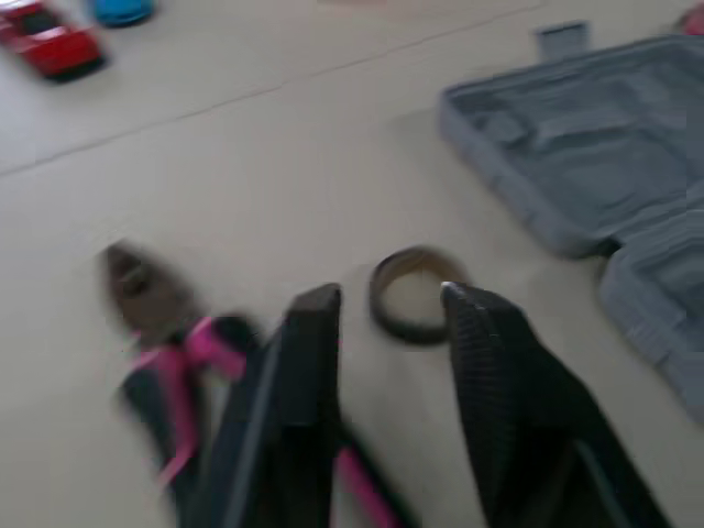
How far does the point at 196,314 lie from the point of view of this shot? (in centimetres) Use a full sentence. As far as I can tell, the point at 196,314 is 16.8 cm from the camera.
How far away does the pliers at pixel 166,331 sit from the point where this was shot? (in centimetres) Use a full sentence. The depth of the pliers at pixel 166,331 is 15.5 cm.
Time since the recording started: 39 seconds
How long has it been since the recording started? 39 seconds
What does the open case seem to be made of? The open case seems to be made of grey plastic.
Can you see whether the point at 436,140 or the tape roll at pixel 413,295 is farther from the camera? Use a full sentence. Depth comparison of the point at 436,140 and the tape roll at pixel 413,295: the farther is the point at 436,140.
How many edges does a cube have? 12 edges
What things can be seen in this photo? There are pliers with pink and black handles, a ring that looks like a roll of tape, an open grey case, a red toy car, a blue object, part of a pinkish object at the edge, and two dark gripper fingers.
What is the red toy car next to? The red toy car is next to a blue object at the top of the view.
